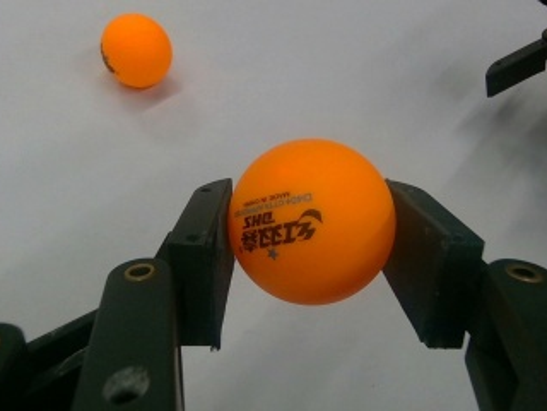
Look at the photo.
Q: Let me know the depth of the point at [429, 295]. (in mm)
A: 78 millimeters
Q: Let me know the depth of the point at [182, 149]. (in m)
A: 0.216 meters
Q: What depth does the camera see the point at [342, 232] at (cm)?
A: 8.3 centimeters
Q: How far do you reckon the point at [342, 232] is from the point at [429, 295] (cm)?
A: 2.2 centimeters
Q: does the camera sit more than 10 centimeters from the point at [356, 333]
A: yes
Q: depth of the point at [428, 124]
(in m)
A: 0.275 meters
